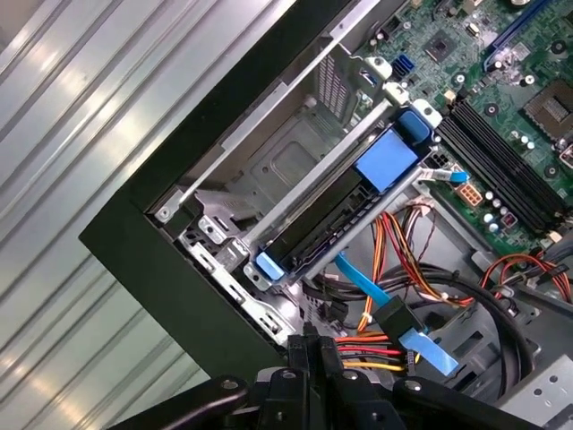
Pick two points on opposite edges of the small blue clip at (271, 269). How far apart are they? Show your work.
Physical size ≈ 1.7 cm
Endpoints: (257, 255), (279, 278)
Apparent size = √((279 − 257)² + (278 − 255)²) = 32 px
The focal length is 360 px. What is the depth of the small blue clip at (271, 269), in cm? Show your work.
Distance = focal length × physical size ÷ apparent size = 360 × 1.7 ÷ 32 = 19.1 cm
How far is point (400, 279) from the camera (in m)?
0.28
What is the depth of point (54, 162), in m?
0.37
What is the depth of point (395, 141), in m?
0.18
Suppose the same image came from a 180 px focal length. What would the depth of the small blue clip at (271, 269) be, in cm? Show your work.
Distance = focal length × physical size ÷ apparent size = 180 × 1.7 ÷ 32 = 9.6 cm
